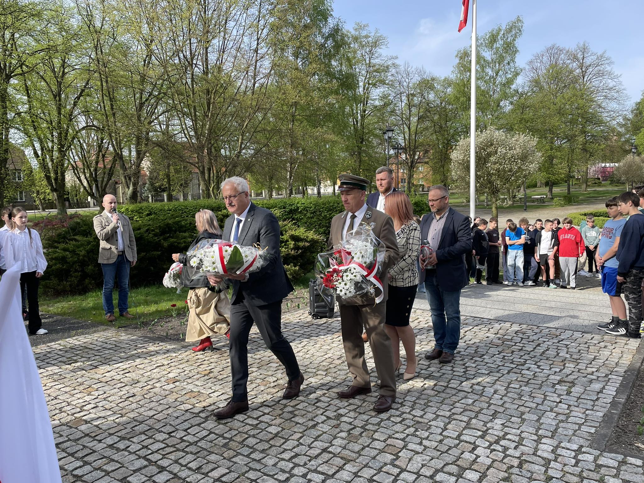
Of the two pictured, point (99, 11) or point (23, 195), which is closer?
point (99, 11)

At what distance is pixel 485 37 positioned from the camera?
136 feet

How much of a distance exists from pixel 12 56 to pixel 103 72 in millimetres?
5975

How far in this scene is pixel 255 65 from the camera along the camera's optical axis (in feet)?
56.2

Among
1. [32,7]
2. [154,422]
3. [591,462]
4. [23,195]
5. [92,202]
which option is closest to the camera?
[591,462]

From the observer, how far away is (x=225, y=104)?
17156 millimetres

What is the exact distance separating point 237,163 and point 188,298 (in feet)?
42.4

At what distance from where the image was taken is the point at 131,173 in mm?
21906

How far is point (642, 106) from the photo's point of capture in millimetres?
53031

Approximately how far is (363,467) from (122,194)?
2694cm

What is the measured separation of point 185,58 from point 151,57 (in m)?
1.35

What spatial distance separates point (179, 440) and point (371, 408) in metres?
1.81

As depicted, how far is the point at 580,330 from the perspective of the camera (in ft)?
22.9

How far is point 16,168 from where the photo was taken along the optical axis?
85.7ft

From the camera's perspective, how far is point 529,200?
49.5 meters

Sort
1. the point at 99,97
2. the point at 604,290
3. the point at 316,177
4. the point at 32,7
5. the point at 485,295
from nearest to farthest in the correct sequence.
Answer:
the point at 604,290, the point at 485,295, the point at 32,7, the point at 99,97, the point at 316,177

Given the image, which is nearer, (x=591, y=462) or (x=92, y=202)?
(x=591, y=462)

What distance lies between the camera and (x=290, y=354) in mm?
4672

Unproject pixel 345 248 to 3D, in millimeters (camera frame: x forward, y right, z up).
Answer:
(4141, 216, -67)

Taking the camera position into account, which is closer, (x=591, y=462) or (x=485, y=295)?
(x=591, y=462)

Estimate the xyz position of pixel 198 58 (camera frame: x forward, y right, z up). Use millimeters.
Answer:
(16453, -4472, 6621)

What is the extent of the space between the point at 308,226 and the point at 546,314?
646 centimetres

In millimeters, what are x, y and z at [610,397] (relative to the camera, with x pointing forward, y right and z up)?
(4656, 2948, -1597)
